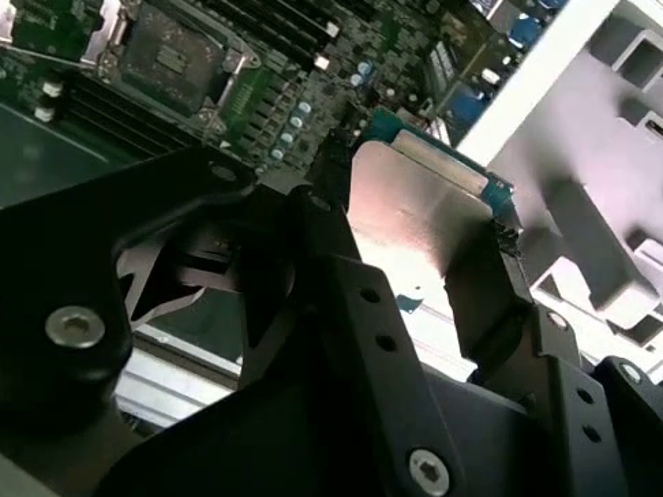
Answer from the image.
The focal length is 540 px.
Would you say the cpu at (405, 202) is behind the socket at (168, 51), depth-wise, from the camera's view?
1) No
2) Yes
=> 1
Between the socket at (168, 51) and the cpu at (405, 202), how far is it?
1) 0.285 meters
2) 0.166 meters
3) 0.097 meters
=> 1
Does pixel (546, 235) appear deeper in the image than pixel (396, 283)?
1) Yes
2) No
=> 1
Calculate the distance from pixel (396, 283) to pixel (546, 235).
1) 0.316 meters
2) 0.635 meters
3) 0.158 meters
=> 1
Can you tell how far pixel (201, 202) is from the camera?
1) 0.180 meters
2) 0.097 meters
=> 2
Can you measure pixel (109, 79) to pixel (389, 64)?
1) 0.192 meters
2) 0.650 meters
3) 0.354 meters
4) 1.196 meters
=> 1
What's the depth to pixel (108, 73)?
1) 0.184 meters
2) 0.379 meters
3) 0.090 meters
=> 2
